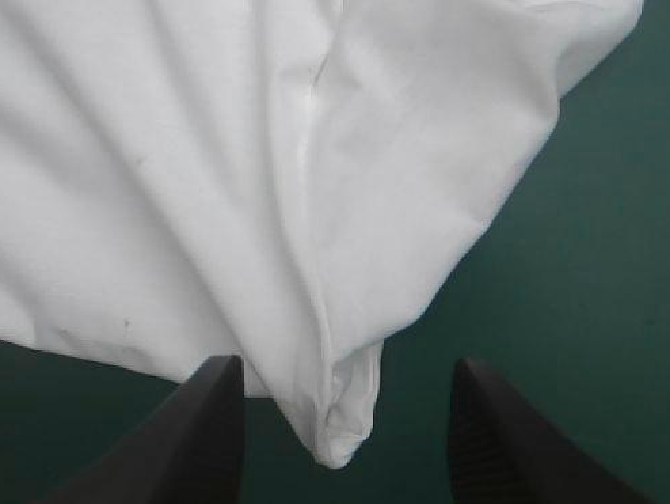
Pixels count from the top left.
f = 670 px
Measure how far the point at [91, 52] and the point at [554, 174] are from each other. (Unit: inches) 7.2
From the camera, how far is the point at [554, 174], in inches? 10.0
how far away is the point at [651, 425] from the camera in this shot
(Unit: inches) 10.2
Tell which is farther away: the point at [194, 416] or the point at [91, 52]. point at [91, 52]
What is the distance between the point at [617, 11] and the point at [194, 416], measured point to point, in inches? 8.3
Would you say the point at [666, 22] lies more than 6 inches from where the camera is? yes
